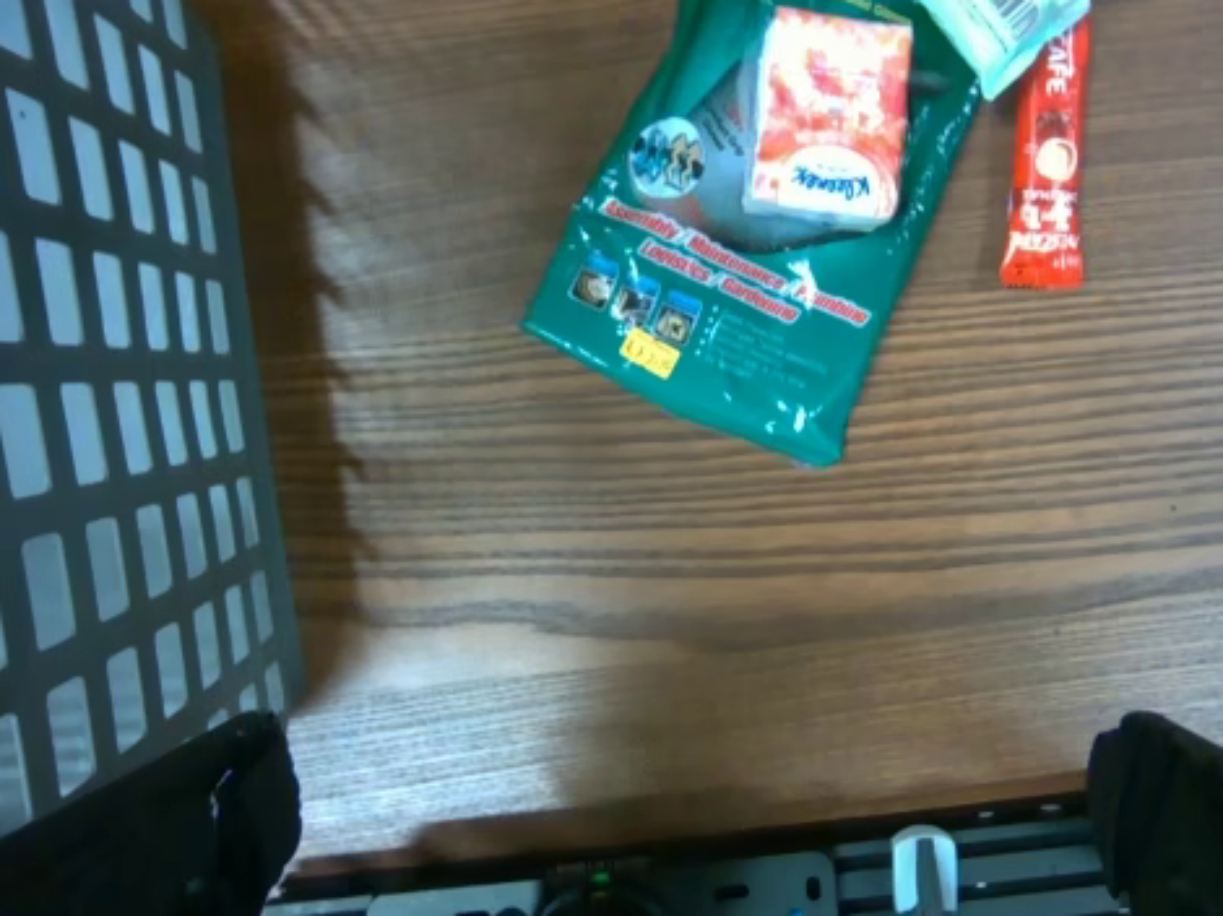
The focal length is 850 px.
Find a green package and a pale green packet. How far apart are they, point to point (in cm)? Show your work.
Green package: pixel (722, 303), depth ~ 33.3 cm
Pale green packet: pixel (995, 27), depth ~ 31.3 cm
Offset across the image ~ 14.2 cm
Depth offset = 33.3 - 31.3 = 2.0 cm
Distance = sqrt(offset across the image**2 + depth offset**2) = sqrt(14.2**2 + 2.0**2) = 14.3 cm
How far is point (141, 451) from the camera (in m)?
0.242
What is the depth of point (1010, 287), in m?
0.355
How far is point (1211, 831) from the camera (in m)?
0.077
